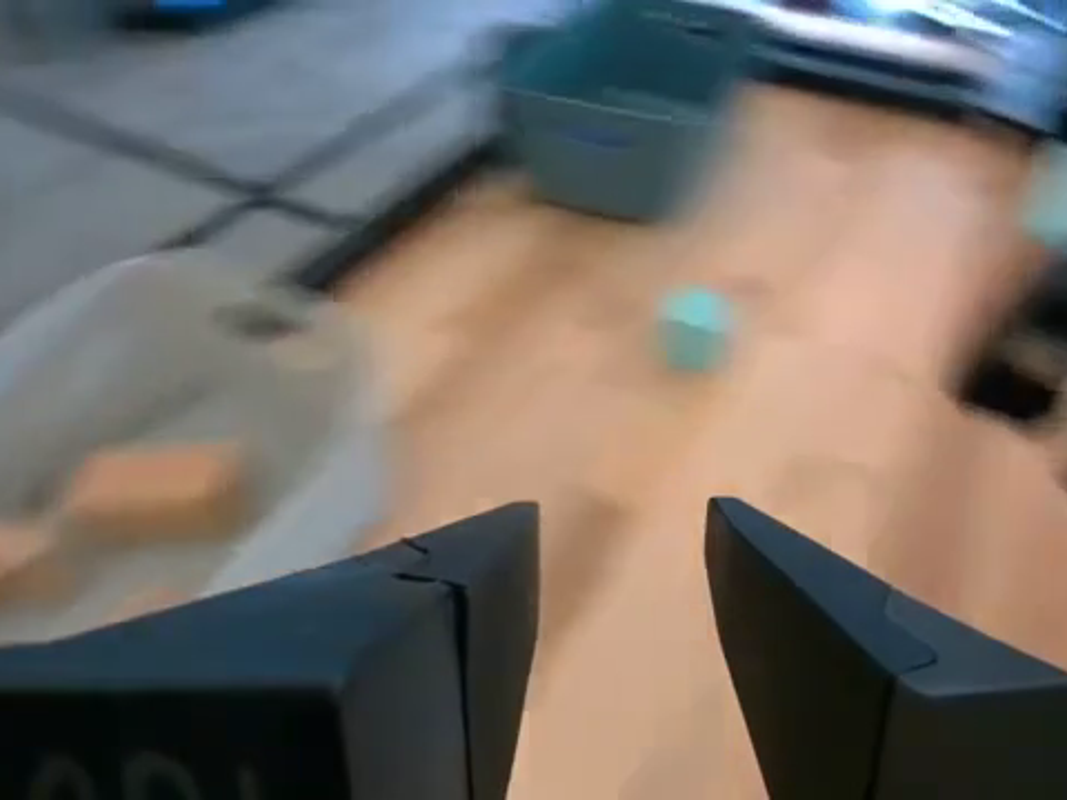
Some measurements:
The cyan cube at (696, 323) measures 3 cm across.
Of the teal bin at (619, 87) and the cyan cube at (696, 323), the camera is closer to the cyan cube.
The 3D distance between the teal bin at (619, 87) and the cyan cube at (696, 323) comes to 31 cm.
